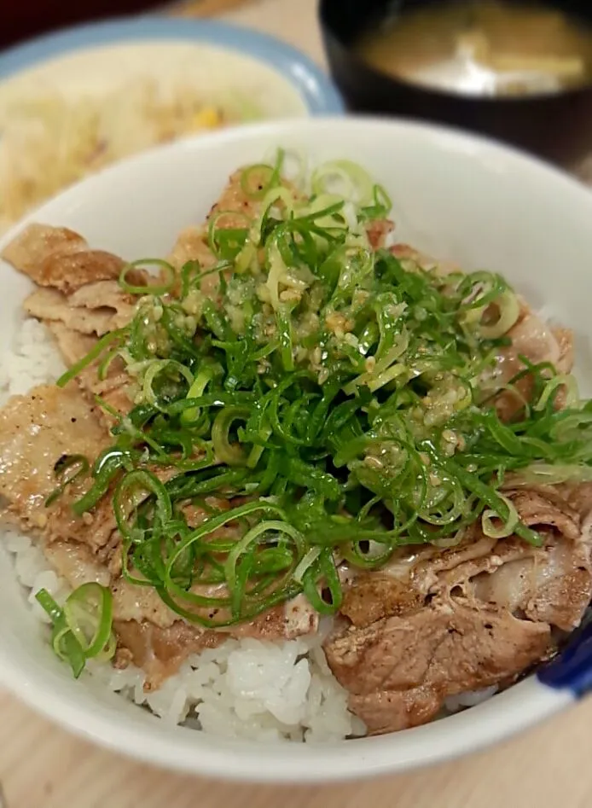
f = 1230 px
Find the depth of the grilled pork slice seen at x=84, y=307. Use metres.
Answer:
About 0.322 m from the camera.
